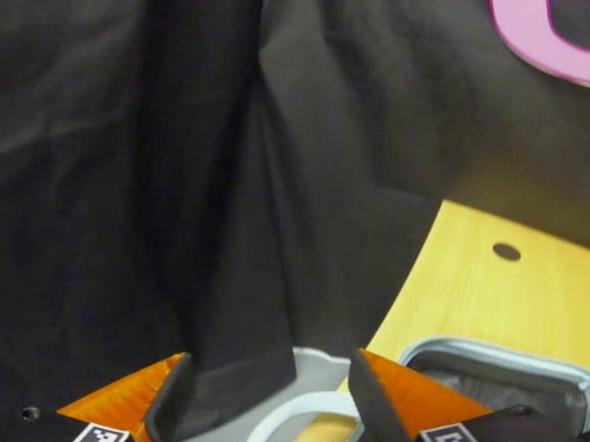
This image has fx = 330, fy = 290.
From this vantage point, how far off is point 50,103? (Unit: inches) 11.3 inches.
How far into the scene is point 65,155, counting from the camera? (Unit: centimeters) 33.1 centimeters.
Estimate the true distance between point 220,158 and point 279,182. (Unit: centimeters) 17.0 centimeters.
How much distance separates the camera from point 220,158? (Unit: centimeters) 57.1 centimeters.
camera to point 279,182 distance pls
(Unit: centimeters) 70.2 centimeters.
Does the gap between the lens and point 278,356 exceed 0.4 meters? Yep.
